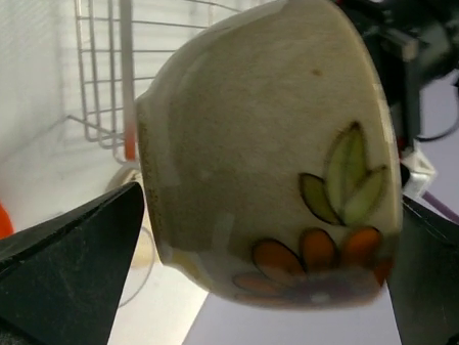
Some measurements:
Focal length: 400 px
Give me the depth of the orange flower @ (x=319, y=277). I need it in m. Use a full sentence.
Measured from the camera, the orange flower @ (x=319, y=277) is 0.111 meters away.
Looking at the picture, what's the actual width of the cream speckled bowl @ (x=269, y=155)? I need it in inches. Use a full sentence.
A grasp on the cream speckled bowl @ (x=269, y=155) requires a jaw opening of about 2.8 inches.
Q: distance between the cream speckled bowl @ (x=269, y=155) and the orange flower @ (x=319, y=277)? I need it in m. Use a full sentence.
Measured in 3D, the distance from the cream speckled bowl @ (x=269, y=155) to the orange flower @ (x=319, y=277) is 0.037 meters.
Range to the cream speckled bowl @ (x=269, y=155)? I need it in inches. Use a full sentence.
The estimated depth of the cream speckled bowl @ (x=269, y=155) from the camera is 4.2 inches.
